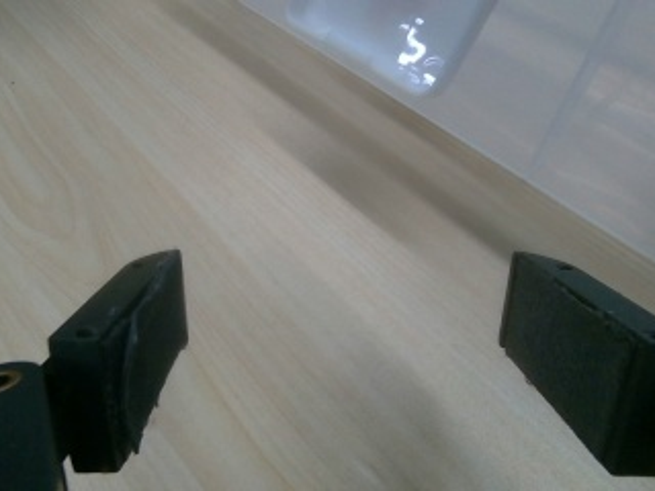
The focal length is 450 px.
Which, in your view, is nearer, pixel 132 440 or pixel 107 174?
pixel 132 440

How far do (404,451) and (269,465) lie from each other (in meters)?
0.04

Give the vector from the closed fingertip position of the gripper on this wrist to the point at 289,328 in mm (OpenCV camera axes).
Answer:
(-16, 23, 47)

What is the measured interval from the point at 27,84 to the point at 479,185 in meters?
0.24

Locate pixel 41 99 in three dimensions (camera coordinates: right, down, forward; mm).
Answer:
(-152, -78, 226)

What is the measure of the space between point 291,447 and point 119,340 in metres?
0.09

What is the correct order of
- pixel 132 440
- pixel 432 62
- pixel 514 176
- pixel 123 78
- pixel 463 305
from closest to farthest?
1. pixel 132 440
2. pixel 432 62
3. pixel 463 305
4. pixel 514 176
5. pixel 123 78

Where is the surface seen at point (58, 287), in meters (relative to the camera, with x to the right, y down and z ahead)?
(-0.108, 0.017, 0.171)

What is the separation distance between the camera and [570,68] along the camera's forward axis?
0.711 ft

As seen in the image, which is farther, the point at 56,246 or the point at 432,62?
the point at 56,246

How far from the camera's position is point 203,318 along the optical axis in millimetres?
163

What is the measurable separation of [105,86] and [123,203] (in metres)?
0.08

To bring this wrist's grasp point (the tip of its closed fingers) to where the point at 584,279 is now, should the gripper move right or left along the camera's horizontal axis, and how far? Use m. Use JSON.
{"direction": "right", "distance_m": 0.046}

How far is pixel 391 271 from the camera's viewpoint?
0.17m

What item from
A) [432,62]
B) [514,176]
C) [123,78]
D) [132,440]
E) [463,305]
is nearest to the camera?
[132,440]

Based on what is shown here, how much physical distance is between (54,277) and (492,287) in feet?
0.56

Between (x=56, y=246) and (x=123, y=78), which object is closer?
(x=56, y=246)

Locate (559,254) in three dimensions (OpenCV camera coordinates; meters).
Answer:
(0.086, 0.003, 0.169)

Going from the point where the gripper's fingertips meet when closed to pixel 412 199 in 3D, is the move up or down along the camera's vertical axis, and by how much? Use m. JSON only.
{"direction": "up", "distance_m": 0.025}

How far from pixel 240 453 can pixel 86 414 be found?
0.09 meters

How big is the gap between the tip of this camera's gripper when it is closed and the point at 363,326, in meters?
0.05

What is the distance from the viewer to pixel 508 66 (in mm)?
220

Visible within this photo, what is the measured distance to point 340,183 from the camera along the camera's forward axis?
0.624ft

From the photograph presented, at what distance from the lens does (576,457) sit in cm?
13.6

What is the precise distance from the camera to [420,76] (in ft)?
0.45

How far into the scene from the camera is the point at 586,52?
22.2 cm

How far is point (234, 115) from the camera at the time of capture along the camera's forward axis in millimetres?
213
